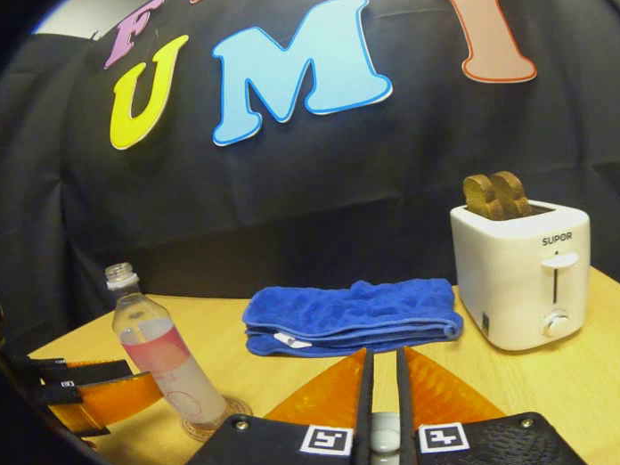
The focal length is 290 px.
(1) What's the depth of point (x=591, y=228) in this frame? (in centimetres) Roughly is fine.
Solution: 33 cm.
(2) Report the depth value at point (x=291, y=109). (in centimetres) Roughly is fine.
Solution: 47 cm.
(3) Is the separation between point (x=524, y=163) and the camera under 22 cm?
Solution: Nope.
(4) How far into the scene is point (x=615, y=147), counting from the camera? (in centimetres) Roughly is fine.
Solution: 26 cm.
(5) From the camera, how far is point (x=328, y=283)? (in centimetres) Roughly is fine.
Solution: 53 cm.
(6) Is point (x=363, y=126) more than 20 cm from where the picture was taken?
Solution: Yep.
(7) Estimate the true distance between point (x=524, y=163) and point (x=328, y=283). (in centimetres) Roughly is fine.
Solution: 44 cm.
